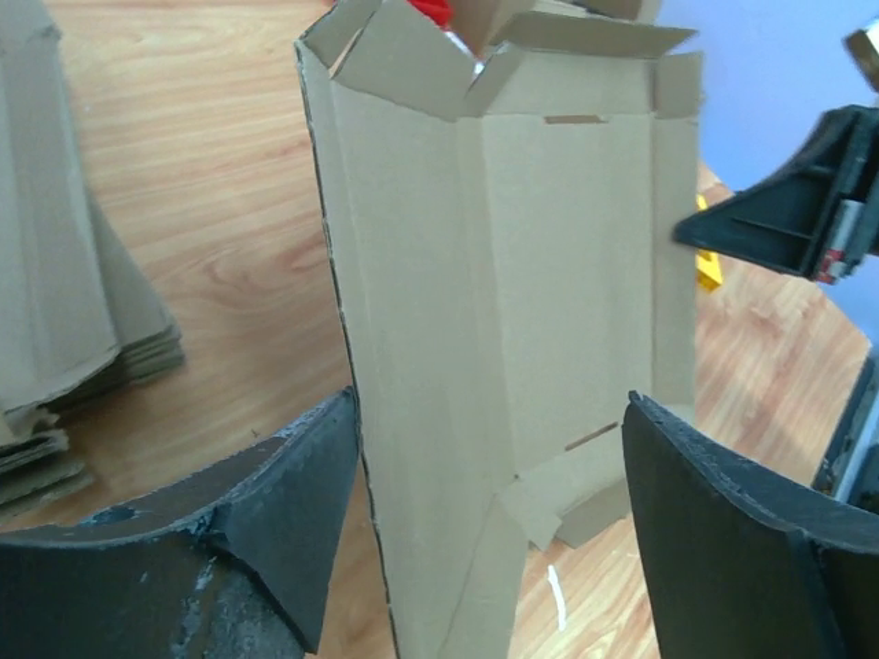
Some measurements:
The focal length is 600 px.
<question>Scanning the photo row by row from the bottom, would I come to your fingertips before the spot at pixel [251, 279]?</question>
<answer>Yes.</answer>
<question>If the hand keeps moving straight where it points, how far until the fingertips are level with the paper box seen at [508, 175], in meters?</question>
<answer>About 0.174 meters, forward only.</answer>
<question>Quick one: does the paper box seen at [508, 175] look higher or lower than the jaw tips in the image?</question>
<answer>The paper box seen at [508, 175] is higher in the image.</answer>
